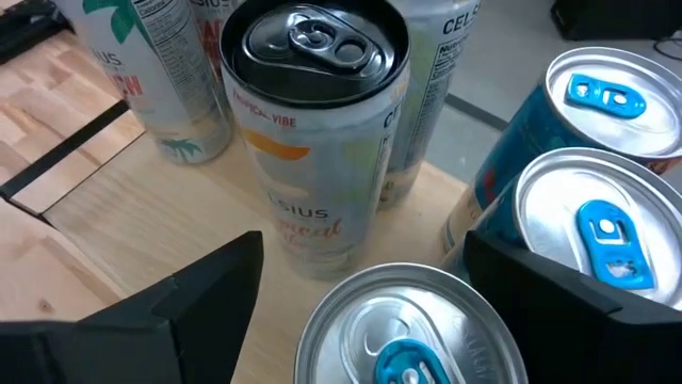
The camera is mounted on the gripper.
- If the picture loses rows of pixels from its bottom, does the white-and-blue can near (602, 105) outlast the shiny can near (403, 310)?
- Yes.
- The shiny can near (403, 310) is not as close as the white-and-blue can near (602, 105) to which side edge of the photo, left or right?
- Right.
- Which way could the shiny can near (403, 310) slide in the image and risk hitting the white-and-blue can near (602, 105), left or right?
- Right.
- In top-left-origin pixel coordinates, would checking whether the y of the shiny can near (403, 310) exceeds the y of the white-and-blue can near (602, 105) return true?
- Yes.
